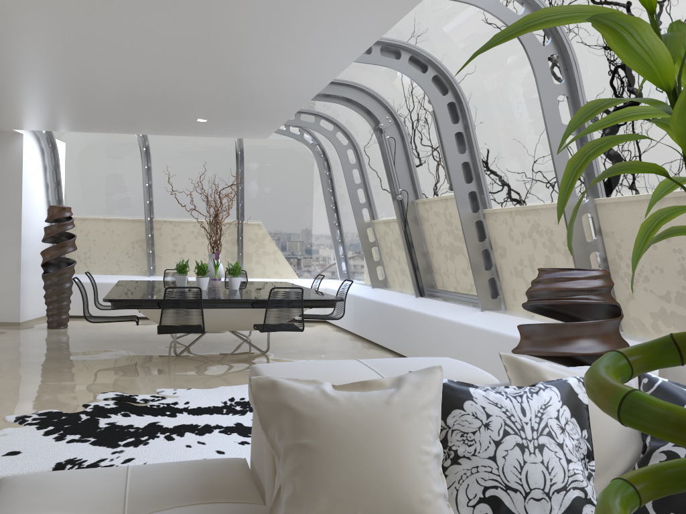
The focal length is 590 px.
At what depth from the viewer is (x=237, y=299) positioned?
6.15m

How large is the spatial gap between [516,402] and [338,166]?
26.9 feet

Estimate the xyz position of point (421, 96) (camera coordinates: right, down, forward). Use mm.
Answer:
(836, -1725, 6362)

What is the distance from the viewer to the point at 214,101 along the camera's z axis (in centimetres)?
657

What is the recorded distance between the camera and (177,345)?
25.1ft

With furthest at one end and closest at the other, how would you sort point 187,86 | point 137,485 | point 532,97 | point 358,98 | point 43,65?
point 358,98, point 187,86, point 43,65, point 532,97, point 137,485

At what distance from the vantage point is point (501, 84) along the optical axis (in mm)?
5138

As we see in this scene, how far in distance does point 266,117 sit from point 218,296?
7.75ft

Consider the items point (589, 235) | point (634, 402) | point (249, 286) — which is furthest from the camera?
point (249, 286)

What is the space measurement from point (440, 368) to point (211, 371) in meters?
4.67

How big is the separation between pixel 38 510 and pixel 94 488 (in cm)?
20

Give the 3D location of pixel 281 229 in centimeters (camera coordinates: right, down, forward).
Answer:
(-109, -48, 1049)

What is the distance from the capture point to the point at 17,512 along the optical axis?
1818 millimetres

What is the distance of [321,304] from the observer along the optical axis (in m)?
6.50

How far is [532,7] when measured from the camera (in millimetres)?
4230

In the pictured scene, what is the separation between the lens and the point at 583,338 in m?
3.38

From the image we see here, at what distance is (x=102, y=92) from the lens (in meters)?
6.29

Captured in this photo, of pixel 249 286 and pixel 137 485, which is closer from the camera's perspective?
pixel 137 485

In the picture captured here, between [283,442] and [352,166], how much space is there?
7.26 m

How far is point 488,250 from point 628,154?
2046mm

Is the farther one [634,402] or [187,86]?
[187,86]

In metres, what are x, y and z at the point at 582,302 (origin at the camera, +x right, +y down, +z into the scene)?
(1.36, 0.26, 3.38)
